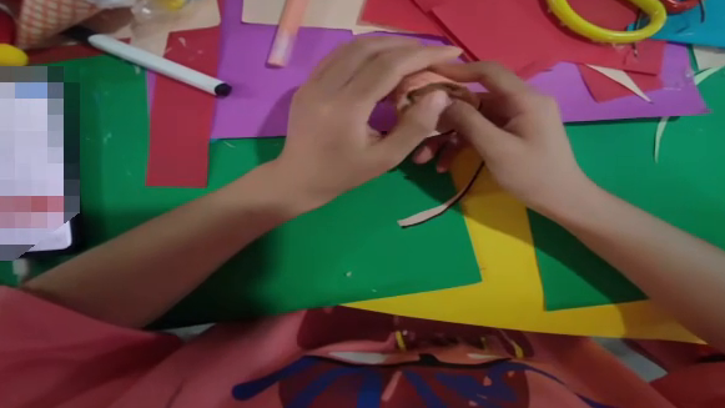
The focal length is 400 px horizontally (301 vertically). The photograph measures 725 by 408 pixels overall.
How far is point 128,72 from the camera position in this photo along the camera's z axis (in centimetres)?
27.8

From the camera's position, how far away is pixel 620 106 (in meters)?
0.24

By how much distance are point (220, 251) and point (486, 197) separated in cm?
17.5

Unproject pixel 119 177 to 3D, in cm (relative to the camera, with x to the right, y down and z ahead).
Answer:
(-16.6, -2.7, 29.4)

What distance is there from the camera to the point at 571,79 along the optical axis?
245 millimetres

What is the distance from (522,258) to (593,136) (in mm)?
123

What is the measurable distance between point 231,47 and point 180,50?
0.114 feet

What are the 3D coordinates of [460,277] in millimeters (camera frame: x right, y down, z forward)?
(70, 66, 281)

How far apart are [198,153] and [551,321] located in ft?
0.97

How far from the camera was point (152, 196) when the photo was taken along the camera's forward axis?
0.965 ft

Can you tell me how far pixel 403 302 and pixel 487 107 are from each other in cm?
18.8

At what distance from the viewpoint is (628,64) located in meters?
0.24

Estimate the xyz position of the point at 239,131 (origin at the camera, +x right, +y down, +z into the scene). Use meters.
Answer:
(-0.083, -0.068, 0.277)

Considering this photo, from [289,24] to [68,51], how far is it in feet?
0.50

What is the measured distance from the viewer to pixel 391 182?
274mm

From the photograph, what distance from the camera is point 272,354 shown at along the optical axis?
0.27 metres

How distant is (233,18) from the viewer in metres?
0.26

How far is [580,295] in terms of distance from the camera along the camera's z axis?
28.0cm
